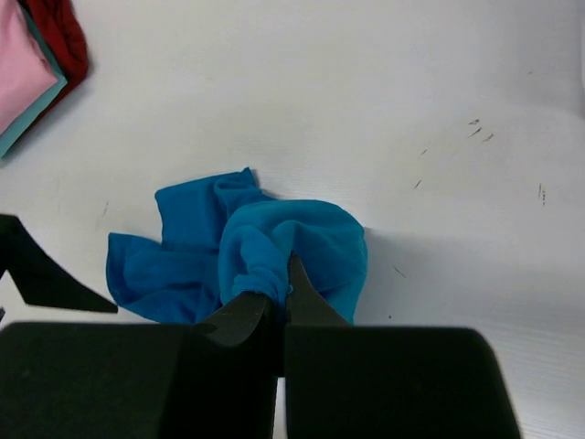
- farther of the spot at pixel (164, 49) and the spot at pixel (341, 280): spot at pixel (164, 49)
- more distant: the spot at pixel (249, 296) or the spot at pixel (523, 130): spot at pixel (523, 130)
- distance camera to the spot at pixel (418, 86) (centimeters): 40.3
